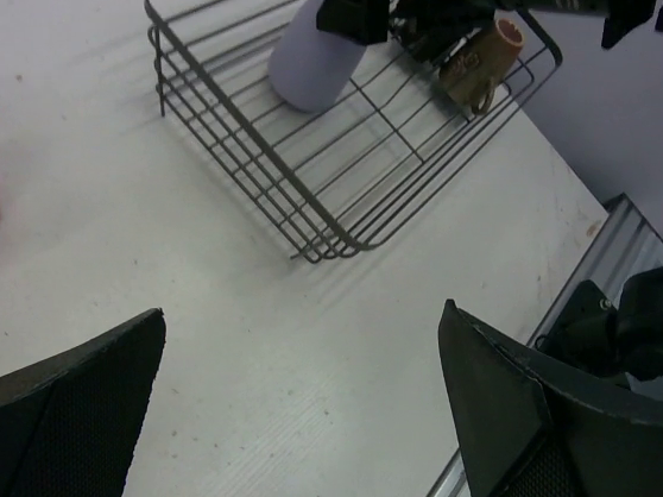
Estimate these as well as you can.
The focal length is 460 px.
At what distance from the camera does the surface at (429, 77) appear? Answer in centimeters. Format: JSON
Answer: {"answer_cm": 60.0}
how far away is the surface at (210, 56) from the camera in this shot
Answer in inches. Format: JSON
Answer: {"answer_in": 18.4}
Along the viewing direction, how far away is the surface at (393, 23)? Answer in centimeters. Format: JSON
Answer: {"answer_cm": 55.2}
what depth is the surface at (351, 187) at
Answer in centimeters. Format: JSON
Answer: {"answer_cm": 48.2}
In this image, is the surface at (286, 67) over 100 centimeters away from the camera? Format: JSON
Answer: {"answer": false}
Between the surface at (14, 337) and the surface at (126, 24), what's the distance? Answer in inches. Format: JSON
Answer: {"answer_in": 11.9}
